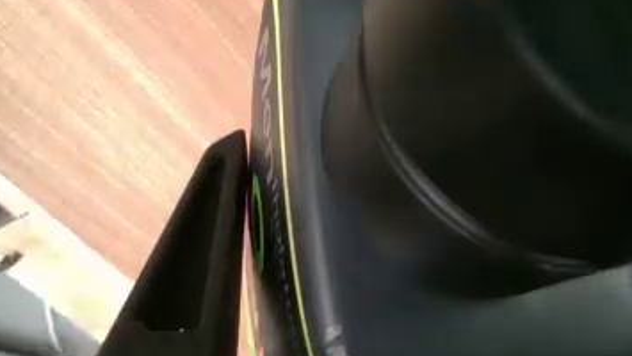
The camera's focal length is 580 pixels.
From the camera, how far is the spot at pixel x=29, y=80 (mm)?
400 millimetres
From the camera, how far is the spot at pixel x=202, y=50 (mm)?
475 millimetres
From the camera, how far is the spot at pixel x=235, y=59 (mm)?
492 millimetres
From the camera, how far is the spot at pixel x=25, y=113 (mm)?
397 millimetres
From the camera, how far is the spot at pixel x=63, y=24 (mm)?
413 millimetres
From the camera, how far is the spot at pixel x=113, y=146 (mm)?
429 millimetres
